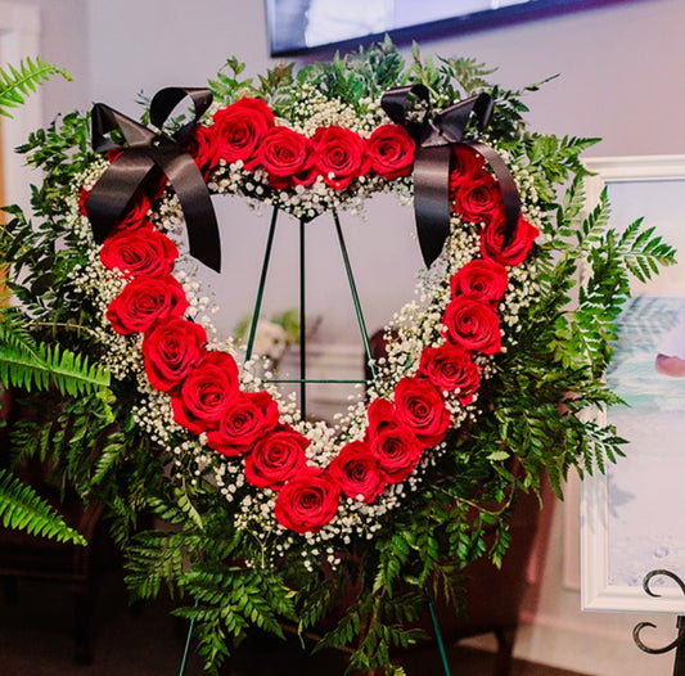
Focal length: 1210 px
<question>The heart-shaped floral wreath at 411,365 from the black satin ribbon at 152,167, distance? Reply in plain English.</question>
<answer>Straight-line distance, the heart-shaped floral wreath at 411,365 to the black satin ribbon at 152,167: 0.4 metres.</answer>
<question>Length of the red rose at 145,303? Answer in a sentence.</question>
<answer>The length of the red rose at 145,303 is about 0.1 metres.</answer>
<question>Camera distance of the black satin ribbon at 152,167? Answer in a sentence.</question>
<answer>The photo places the black satin ribbon at 152,167 at a depth of 1.4 metres.</answer>
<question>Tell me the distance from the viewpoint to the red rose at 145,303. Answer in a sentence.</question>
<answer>The distance between the camera and the red rose at 145,303 comes out to 1.3 metres.</answer>
